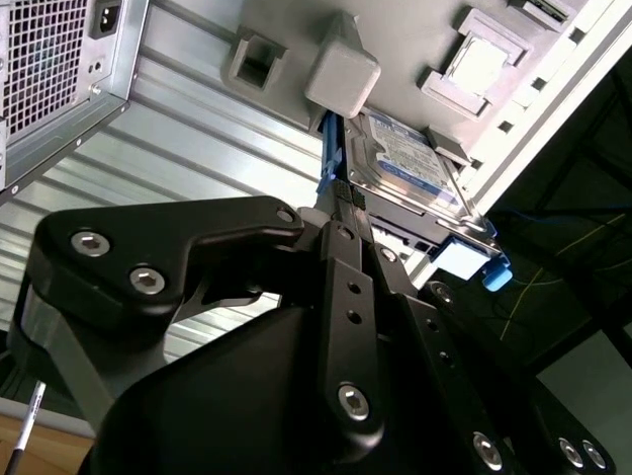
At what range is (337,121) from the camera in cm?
27.6

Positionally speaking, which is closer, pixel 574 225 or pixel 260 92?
pixel 260 92

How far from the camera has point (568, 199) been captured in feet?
4.118

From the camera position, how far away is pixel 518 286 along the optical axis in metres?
1.478

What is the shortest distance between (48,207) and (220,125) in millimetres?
205

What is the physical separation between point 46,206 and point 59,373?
38.9cm

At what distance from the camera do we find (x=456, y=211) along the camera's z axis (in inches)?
9.22

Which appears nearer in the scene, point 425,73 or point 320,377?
point 320,377

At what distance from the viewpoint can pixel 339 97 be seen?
187 millimetres

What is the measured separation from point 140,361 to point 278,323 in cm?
2.7

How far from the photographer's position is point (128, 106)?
13.15 inches

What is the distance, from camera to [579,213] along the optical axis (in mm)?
1044

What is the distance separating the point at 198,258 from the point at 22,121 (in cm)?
20.1

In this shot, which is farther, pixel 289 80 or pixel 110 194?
pixel 110 194

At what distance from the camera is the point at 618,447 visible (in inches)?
52.09

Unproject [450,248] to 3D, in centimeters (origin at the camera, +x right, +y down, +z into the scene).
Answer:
(7.4, 0.6, 21.9)

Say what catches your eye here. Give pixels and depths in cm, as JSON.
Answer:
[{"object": "disk", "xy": [411, 160], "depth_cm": 26.5}, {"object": "grey fixture plate", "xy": [398, 34], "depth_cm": 29.4}]

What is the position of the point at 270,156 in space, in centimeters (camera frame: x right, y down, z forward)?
(-4.1, -7.3, 36.1)
